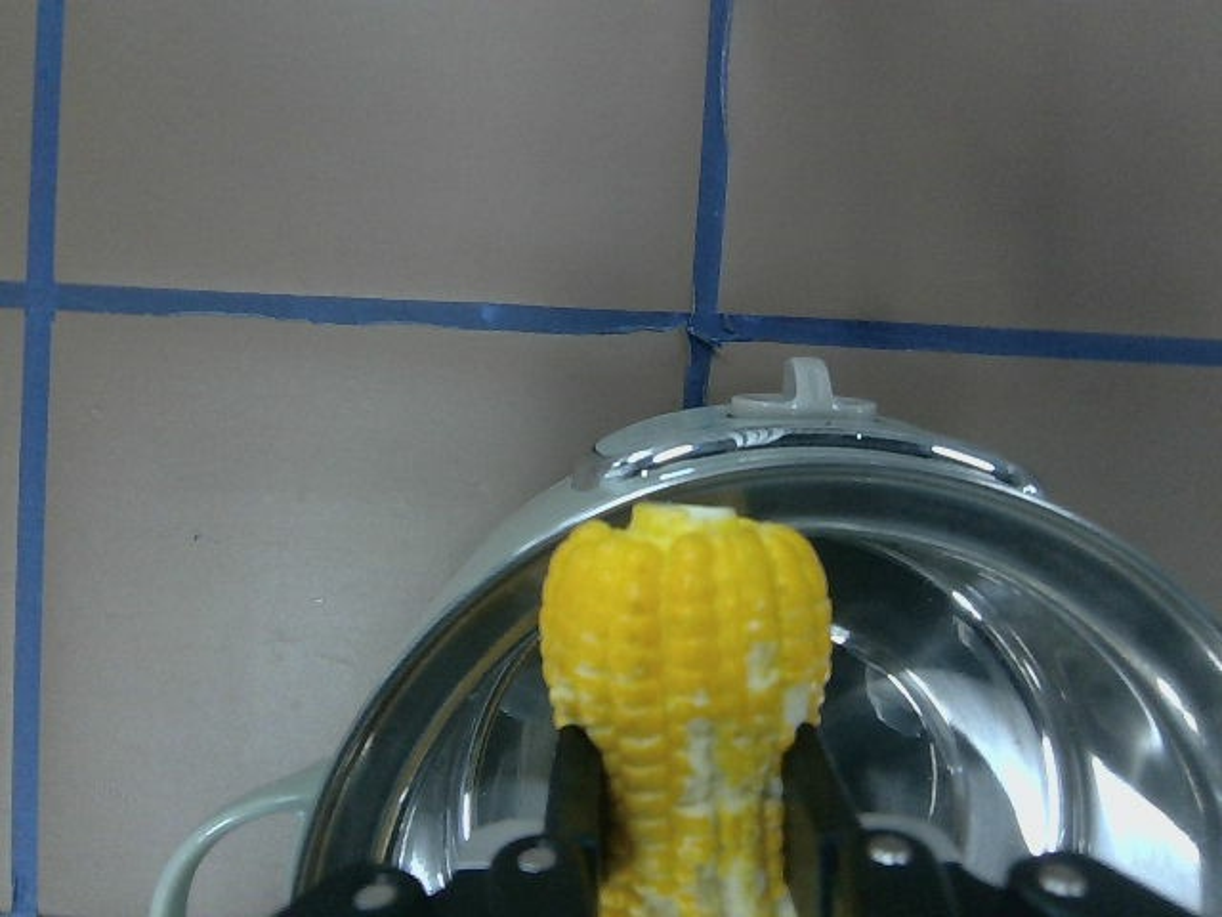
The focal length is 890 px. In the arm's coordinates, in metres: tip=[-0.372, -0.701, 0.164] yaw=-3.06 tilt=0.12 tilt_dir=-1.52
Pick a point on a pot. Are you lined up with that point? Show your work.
Pot: at (802, 449)
Where the gripper would land: (684, 779)
Offset right in the image ≈ 0.030 m
Offset up in the image ≈ 0.060 m
Image right, in the arm's axes = (cos(yaw), sin(yaw)) = (cos(-3.06), sin(-3.06)) = (-0.997, -0.082)
Image up, in the arm's axes = (-sin(yaw), cos(yaw)) = (0.082, -0.997)
Move = offset right × image right + offset up × image up = 0.030 × (-0.997, -0.082) + 0.060 × (0.082, -0.997) = (-0.025, -0.062) m
Goal = tip + move = (-0.372, -0.701) + (-0.025, -0.062) = (-0.397, -0.763) m
Distance to move = √((-0.025)² + (-0.062)²) = 0.067 m
Lined up (within 0.02 m)? 0.067 ≥ 0.02, so no
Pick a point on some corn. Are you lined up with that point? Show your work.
Corn: at (688, 633)
Where the gripper would land: (684, 779)
Offset right in the image ≈ 0.000 m
Offset up in the image ≈ 0.029 m
Image right, in the arm's axes = (cos(yaw), sin(yaw)) = (cos(-3.06), sin(-3.06)) = (-0.997, -0.082)
Image up, in the arm's axes = (-sin(yaw), cos(yaw)) = (0.082, -0.997)
Move = offset right × image right + offset up × image up = 0.000 × (-0.997, -0.082) + 0.029 × (0.082, -0.997) = (0.002, -0.029) m
Goal = tip + move = (-0.372, -0.701) + (0.002, -0.029) = (-0.370, -0.730) m
Distance to move = √(0.002² + (-0.029)²) = 0.029 m
Lined up (within 0.02 m)? 0.029 ≥ 0.02, so no
